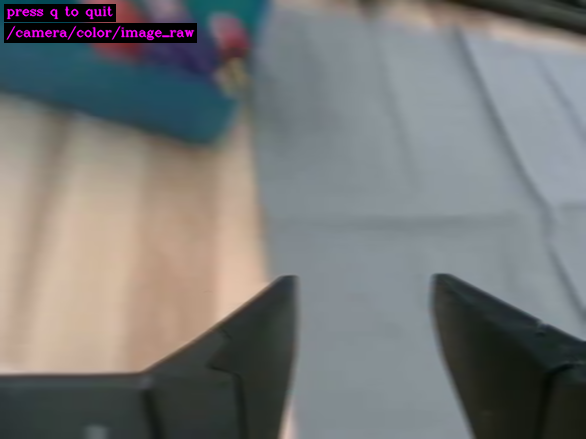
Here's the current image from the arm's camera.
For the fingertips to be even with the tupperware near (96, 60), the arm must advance 0.164 metres.
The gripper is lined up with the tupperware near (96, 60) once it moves 0.152 metres to the left and 0.063 metres up.
